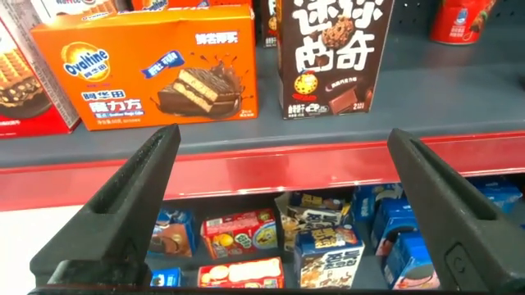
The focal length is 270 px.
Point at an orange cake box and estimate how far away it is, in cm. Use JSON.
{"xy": [153, 69], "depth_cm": 24.0}
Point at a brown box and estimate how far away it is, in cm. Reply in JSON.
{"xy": [330, 31], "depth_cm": 22.3}
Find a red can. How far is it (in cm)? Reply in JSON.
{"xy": [462, 16], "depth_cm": 39.5}
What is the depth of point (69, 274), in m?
0.06
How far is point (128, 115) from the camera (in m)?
0.27
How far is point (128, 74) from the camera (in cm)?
24.2
